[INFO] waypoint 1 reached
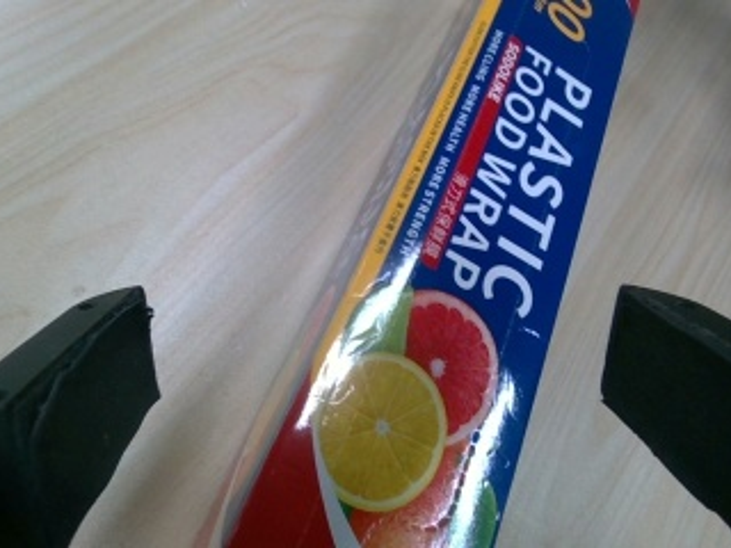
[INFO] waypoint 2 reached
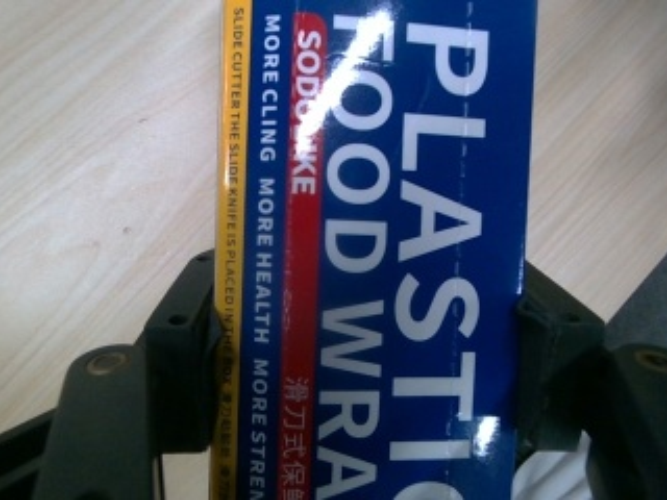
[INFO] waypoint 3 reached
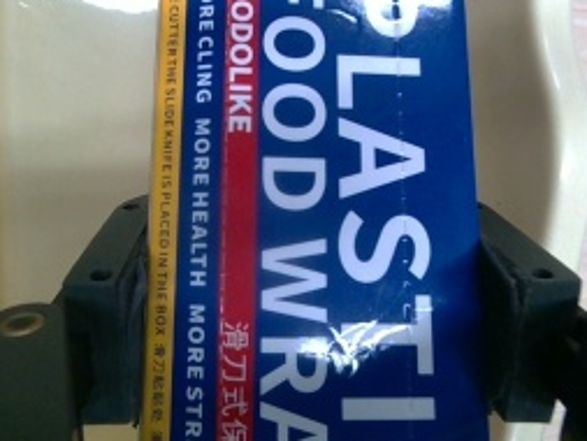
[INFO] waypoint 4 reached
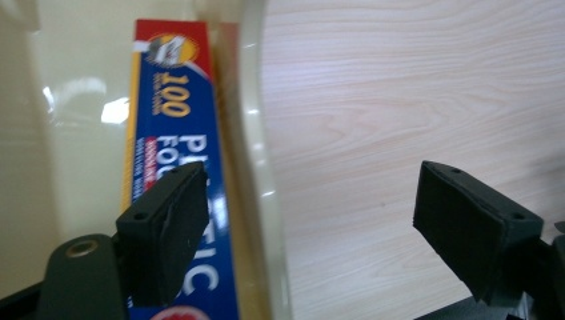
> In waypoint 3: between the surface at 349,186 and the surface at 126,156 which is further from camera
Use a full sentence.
Of the pair the surface at 349,186 and the surface at 126,156, the one farther out is the surface at 126,156.
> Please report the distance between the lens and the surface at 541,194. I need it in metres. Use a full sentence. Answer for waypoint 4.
The distance from the camera to the surface at 541,194 is 0.403 m.
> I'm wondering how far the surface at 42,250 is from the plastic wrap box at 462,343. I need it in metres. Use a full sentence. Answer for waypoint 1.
The plastic wrap box at 462,343 and the surface at 42,250 sit about 0.122 m from each other.
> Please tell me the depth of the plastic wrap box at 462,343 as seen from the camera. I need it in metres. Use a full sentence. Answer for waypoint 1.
The range from the camera to the plastic wrap box at 462,343 is 0.119 m.
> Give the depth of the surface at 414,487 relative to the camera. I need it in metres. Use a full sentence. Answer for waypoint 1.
As far as I can tell, the surface at 414,487 is 0.107 m from the camera.
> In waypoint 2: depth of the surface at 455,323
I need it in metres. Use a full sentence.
Seen from the camera, the surface at 455,323 lies at a depth of 0.081 m.
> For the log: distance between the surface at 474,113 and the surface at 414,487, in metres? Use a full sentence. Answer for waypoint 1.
As the crow flies, the surface at 474,113 to the surface at 414,487 is 0.099 m.
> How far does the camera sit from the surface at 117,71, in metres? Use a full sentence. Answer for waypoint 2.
The estimated depth of the surface at 117,71 from the camera is 0.197 m.
